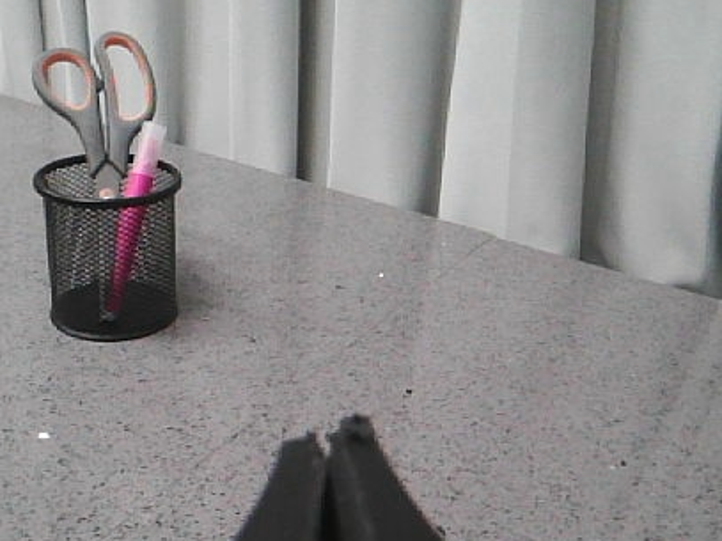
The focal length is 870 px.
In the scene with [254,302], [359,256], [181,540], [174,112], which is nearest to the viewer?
[181,540]

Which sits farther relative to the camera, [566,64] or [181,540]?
[566,64]

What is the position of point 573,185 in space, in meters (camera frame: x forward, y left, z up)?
(0.730, -0.177, 0.071)

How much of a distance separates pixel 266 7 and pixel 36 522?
0.535 metres

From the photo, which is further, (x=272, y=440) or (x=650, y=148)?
(x=650, y=148)

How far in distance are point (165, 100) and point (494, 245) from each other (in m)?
0.401

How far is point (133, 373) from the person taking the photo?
0.511 m

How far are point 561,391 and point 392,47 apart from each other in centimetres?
35.4

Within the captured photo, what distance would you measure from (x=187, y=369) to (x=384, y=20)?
1.225 ft

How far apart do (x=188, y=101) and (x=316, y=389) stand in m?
0.493

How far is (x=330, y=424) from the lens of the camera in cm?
48.2

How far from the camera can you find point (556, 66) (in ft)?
2.263

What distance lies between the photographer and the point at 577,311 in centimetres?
63.4

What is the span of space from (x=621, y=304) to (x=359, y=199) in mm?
261

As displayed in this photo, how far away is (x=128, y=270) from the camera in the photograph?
536 millimetres

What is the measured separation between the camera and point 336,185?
32.45 inches

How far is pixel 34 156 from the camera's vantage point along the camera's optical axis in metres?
0.830

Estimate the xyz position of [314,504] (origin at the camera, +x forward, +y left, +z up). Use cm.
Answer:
(9.1, 0.5, -2.5)

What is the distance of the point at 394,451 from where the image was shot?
46.7cm

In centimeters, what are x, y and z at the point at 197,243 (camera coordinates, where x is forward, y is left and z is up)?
(68.3, 12.9, 2.1)

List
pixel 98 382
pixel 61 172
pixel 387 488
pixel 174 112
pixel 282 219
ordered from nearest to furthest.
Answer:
pixel 387 488, pixel 98 382, pixel 61 172, pixel 282 219, pixel 174 112

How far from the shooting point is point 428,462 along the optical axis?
461mm

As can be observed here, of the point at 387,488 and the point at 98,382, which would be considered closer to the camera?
the point at 387,488
